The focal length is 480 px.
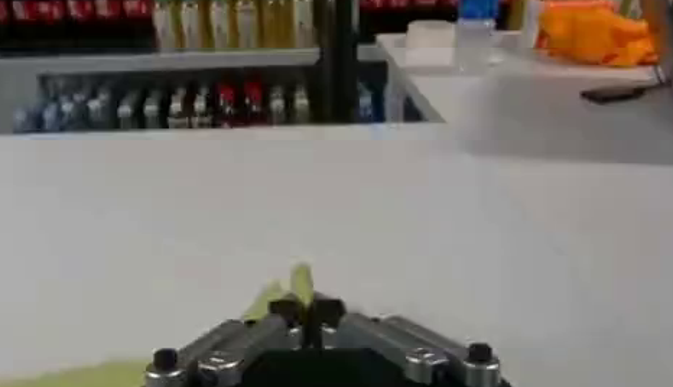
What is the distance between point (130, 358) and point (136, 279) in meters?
0.081

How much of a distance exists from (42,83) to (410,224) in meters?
1.484

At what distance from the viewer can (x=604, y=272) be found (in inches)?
14.89

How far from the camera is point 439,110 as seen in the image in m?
0.701

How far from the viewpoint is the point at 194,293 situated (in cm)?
34.1

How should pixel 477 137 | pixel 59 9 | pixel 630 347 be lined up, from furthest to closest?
pixel 59 9, pixel 477 137, pixel 630 347

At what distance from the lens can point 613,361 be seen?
30.1 centimetres

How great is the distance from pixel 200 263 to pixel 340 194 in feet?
0.532

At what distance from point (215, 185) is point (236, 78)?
3.403ft

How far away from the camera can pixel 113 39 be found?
123.9cm

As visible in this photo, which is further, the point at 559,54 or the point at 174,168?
the point at 559,54

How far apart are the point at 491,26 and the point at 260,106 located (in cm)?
70.4

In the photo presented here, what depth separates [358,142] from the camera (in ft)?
1.937

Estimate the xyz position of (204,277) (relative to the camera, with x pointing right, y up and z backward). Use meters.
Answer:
(-0.101, -0.065, -0.356)

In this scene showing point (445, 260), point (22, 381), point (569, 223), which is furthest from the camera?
point (569, 223)

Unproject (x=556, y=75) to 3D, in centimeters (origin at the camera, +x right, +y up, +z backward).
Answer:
(37.9, 20.3, -86.5)

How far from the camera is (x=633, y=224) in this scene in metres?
0.441

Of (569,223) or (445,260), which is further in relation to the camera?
(569,223)

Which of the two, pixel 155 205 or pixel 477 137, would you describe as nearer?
pixel 155 205

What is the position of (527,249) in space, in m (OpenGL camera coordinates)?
(0.155, -0.046, -0.402)

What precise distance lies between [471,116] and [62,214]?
0.522m

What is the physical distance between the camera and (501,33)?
3.903 ft

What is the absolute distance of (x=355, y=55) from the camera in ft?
4.049
